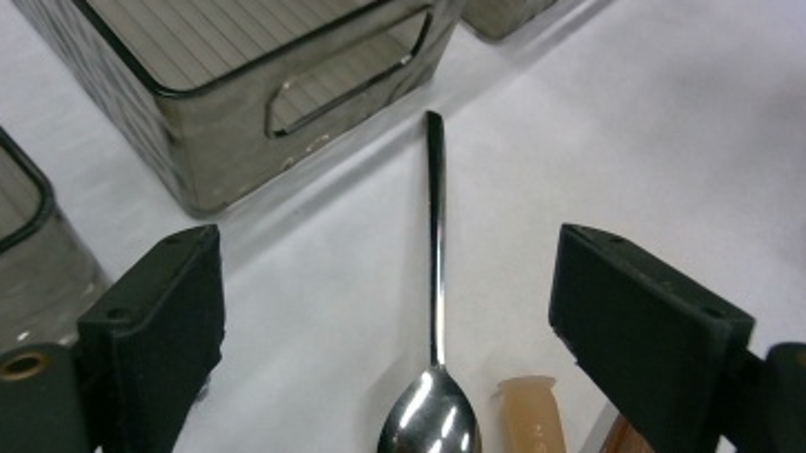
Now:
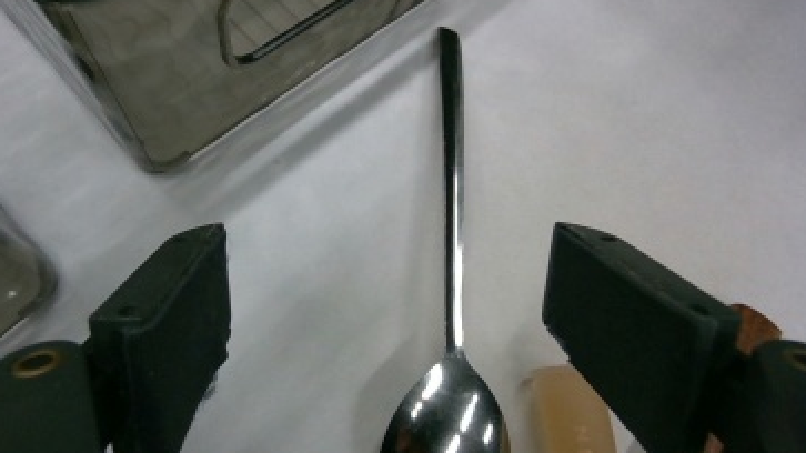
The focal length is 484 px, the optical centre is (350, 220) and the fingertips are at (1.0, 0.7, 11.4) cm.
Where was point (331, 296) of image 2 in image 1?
[338, 321]
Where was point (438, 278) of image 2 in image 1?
[425, 308]
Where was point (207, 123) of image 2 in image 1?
[244, 180]
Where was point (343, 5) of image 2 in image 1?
[353, 95]
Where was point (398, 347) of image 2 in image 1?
[392, 364]
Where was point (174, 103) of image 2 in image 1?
[224, 164]
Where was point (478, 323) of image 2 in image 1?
[457, 346]
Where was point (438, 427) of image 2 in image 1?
[423, 428]
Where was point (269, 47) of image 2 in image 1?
[297, 125]
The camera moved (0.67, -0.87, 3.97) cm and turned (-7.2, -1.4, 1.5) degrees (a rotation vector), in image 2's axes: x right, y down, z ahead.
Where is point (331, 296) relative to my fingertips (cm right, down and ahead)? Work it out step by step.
Same point in image 1: (338, 321)
Lens distortion: small
Corrected for the turn = (338, 321) rotated by (7.2, 1.4, -1.5) degrees = (352, 259)
Shift in y = 259 - 296 = -37 px
Pixels from centre = 259 - 220 = 39 px
Depth = (focal length * move down - pixels from centre * move ahead) / shift = (484 * (-0.87) - 39 * 3.97) / (-37) = (-421.08 - 154.83) / (-37) = -575.91 / (-37) = 15.6 cm
Right of the camera = (x - centre x) * depth / focal length = (331 - 350) * 15.6 / 484 = -0.6 cm
Down from the camera = (y - centre y) * depth / focal length = (296 - 220) * 15.6 / 484 = 2.4 cm
From the fingertips = (right, down, depth) - fingertips = (-0.6, 2.4, 15.6) - (1.0, 0.7, 11.4) = (-1.6, 1.7, 4.2) cm
If I closed now, would that point be between the fingertips? no
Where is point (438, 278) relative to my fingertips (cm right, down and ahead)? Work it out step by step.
Same point in image 1: (425, 308)
Lens distortion: small
Corrected for the turn = (425, 308) rotated by (7.2, 1.4, -1.5) degrees = (437, 244)
Shift in y = 244 - 278 = -34 px
Pixels from centre = 244 - 220 = 24 px
Depth = (focal length * move down - pixels from centre * move ahead) / shift = (484 * (-0.87) - 24 * 3.97) / (-34) = (-421.08 - 95.28) / (-34) = -516.36 / (-34) = 15.2 cm
Right of the camera = (x - centre x) * depth / focal length = (438 - 350) * 15.2 / 484 = 2.8 cm
Down from the camera = (y - centre y) * depth / focal length = (278 - 220) * 15.2 / 484 = 1.8 cm
From the fingertips = (right, down, depth) - fingertips = (2.8, 1.8, 15.2) - (1.0, 0.7, 11.4) = (1.8, 1.1, 3.8) cm
If I closed now, would that point be between the fingertips? no
